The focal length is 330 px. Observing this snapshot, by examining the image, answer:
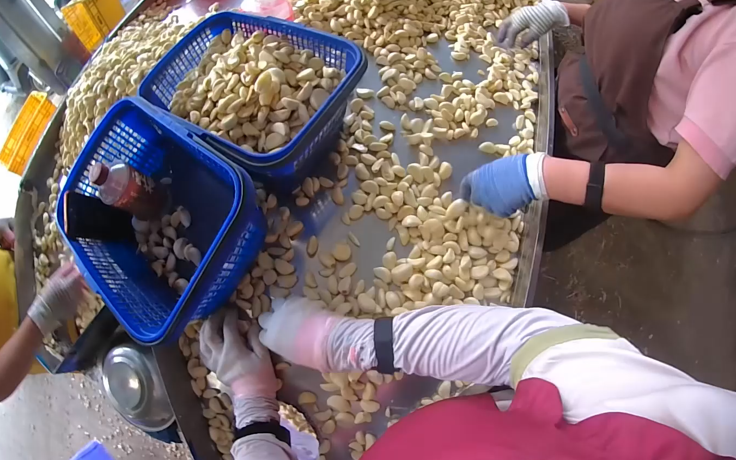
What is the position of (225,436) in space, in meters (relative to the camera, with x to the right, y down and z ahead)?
(-0.243, 0.338, 0.441)

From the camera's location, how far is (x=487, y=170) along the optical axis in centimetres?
46.1

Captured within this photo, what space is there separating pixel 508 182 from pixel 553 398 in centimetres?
30.2

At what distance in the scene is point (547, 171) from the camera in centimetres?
39.4

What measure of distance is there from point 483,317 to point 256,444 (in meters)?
0.321

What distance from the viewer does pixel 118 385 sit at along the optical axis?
0.408 metres

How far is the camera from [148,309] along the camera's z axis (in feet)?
1.202

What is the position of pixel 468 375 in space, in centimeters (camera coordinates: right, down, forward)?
(10.8, 15.5, 32.3)

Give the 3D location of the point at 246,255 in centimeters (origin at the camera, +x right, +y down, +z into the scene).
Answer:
(-15.9, 3.2, 41.7)

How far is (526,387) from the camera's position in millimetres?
245

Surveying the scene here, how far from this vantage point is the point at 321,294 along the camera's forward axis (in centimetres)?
49.1

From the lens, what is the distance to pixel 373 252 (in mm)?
516

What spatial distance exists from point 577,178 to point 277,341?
439 millimetres

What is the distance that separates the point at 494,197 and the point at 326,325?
28.6cm

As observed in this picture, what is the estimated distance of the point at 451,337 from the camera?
0.331m

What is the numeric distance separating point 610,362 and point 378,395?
1.156 feet

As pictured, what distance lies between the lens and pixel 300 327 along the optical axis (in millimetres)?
390

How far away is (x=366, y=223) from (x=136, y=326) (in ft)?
1.212
